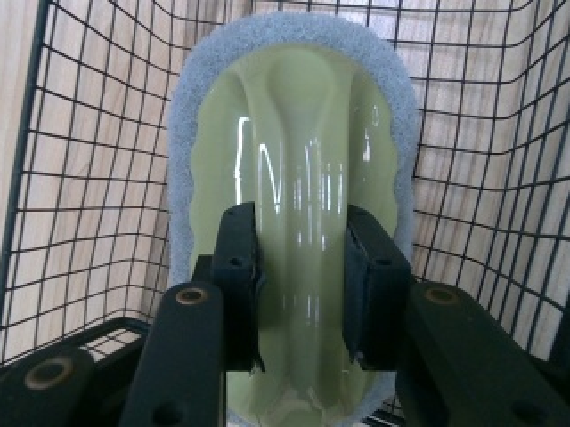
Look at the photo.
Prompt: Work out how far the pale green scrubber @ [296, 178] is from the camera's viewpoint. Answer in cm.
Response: approximately 8.8 cm

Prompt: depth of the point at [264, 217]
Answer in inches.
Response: approximately 3.5 in

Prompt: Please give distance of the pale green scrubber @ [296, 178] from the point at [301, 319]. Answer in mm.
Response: approximately 32 mm

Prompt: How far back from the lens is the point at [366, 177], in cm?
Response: approximately 10.8 cm

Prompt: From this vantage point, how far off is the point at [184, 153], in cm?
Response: approximately 12.1 cm

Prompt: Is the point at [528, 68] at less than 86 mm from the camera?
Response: no

